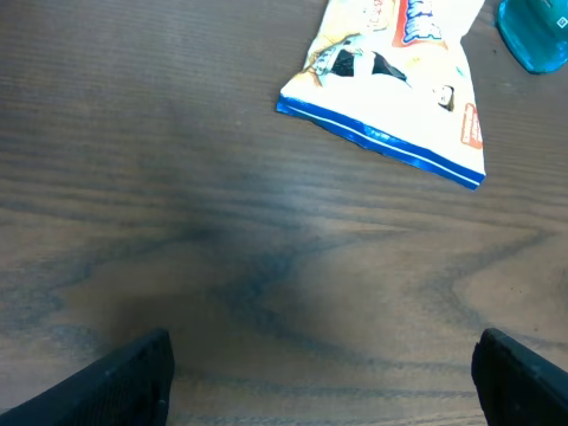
- Need the farther of the spot at (446, 405) and the spot at (453, 204) from the camera.
- The spot at (453, 204)
- Need the farther of the spot at (150, 45) and the spot at (272, 258) from the camera.
- The spot at (150, 45)
- Need the farther of the spot at (466, 253) and the spot at (370, 404) from the camera.
- The spot at (466, 253)
- What distance separates the spot at (330, 250) from the camera?
- Around 20.7 cm
- Estimate the distance that separates the spot at (150, 45) and the spot at (272, 258).
- Around 14.7 cm
- Q: distance between the spot at (370, 404) and the spot at (453, 204)?
- Around 13.0 cm
